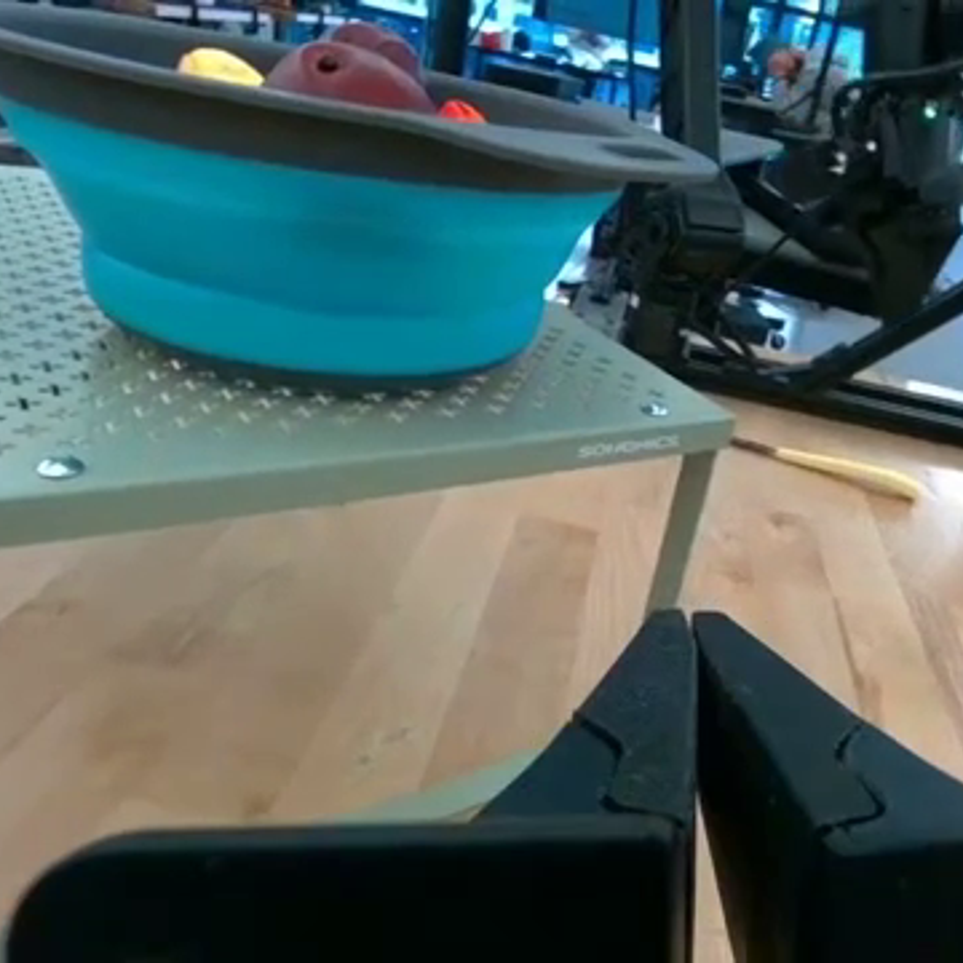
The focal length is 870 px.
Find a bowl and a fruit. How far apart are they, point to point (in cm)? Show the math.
Bowl: pixel (325, 239), depth ≈ 20.5 cm
Fruit: pixel (343, 70), depth ≈ 19.4 cm
Gap in the image plane ≈ 3.6 cm
Depth gap = 20.5 - 19.4 = 1.1 cm
Straight-line distance = √(gap in the image plane² + depth gap²) = √(3.6² + 1.1²) = 3.8 cm
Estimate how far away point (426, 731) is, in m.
0.349
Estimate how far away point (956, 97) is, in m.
0.502
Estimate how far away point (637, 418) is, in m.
0.281
